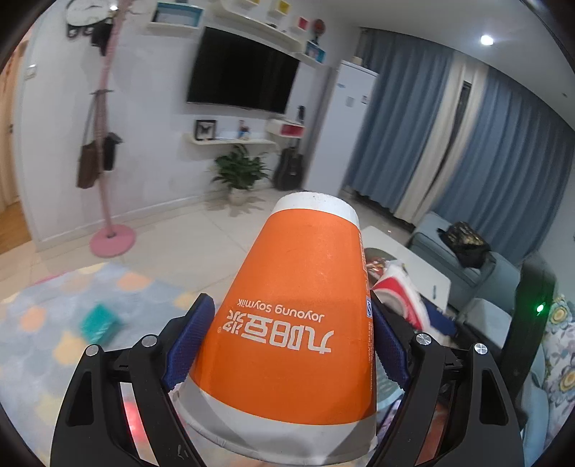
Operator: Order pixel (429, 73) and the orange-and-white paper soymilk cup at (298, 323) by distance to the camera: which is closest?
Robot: the orange-and-white paper soymilk cup at (298, 323)
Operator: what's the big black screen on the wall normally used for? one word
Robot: Watching
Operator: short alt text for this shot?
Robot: Gripper holding an orange-and-white cup indoors
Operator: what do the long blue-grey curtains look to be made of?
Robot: Fabric
